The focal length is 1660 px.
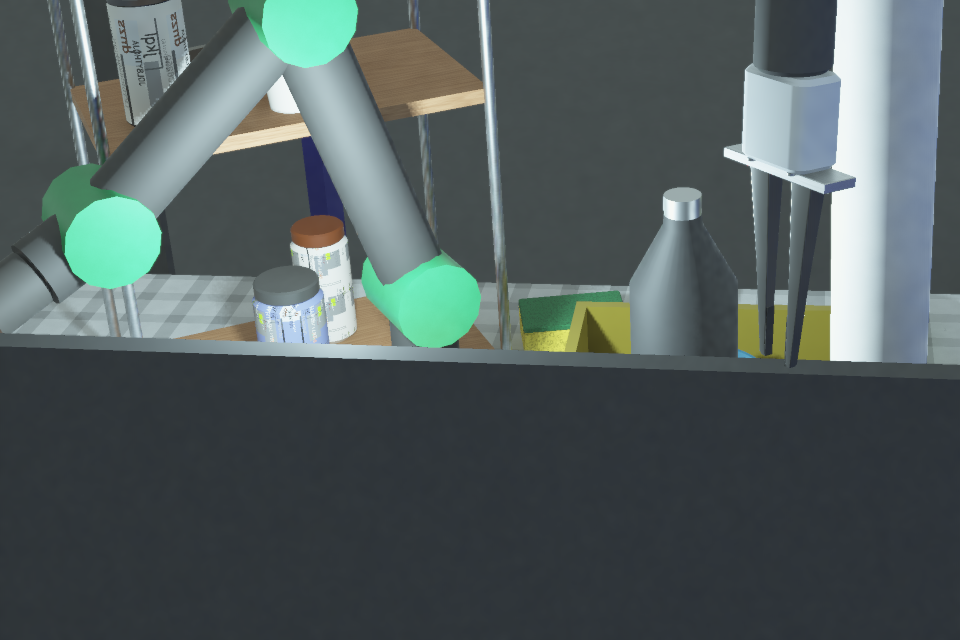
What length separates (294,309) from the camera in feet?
5.35

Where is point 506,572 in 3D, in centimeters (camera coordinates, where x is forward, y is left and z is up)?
(121.6, -1.9, -18.5)

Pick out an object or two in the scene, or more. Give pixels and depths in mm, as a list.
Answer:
- jar [331,267]: 1726 mm

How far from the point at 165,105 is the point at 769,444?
587 mm

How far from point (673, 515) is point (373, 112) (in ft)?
1.53

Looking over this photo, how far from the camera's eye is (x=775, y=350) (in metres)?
1.66

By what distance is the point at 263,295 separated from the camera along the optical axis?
163.2cm

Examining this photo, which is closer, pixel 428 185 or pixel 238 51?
pixel 238 51

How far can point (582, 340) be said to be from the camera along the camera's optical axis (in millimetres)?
1646

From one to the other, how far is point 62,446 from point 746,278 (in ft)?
9.21

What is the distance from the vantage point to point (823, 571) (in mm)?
1164

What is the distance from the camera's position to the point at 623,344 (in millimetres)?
1688

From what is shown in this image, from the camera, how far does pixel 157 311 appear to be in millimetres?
1901

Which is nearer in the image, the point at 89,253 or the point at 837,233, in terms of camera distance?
the point at 837,233

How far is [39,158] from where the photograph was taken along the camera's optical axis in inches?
192.69

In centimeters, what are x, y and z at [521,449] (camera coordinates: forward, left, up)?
(116.4, -2.9, -9.1)

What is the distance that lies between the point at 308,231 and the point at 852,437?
0.76 meters

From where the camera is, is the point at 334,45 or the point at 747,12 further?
the point at 747,12
